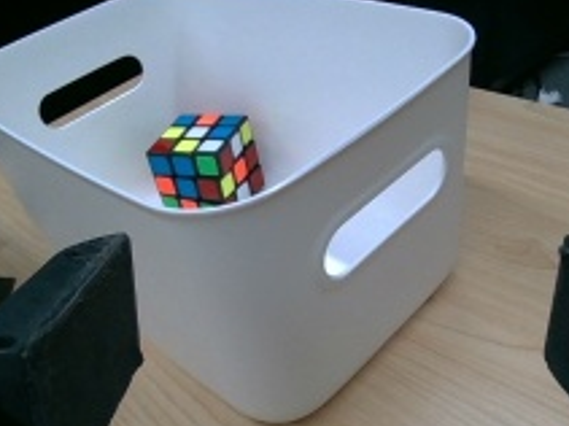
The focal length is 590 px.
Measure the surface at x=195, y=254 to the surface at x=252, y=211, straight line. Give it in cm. 2.9 cm
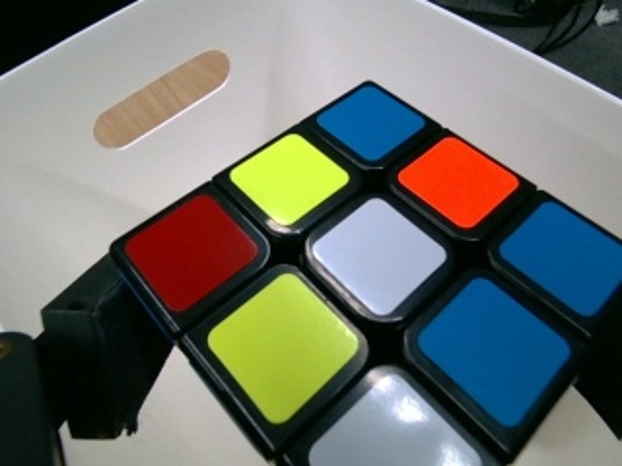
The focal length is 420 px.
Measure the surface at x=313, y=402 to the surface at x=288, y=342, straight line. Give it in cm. 0.9 cm
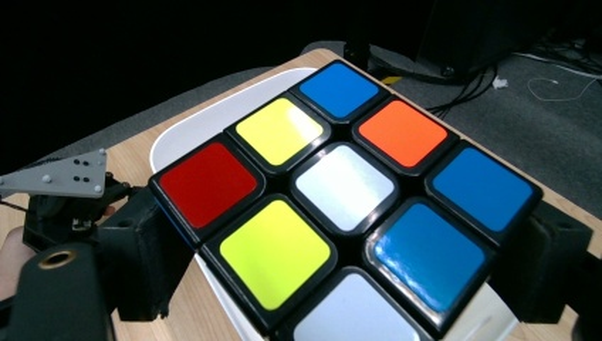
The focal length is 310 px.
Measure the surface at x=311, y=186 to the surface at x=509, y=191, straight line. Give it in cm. 4.4 cm
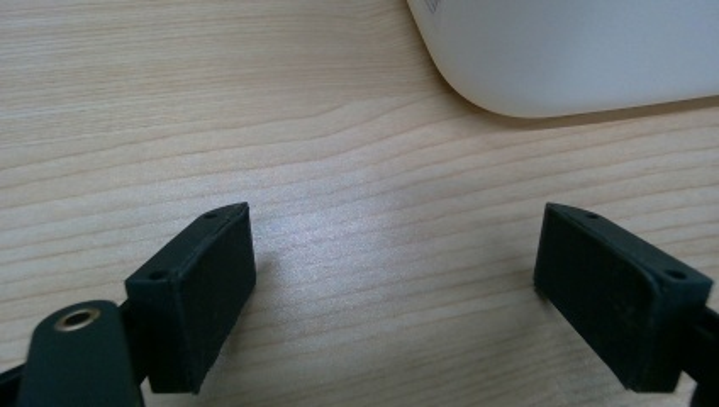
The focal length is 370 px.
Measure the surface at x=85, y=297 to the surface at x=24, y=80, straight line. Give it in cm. 10.4 cm
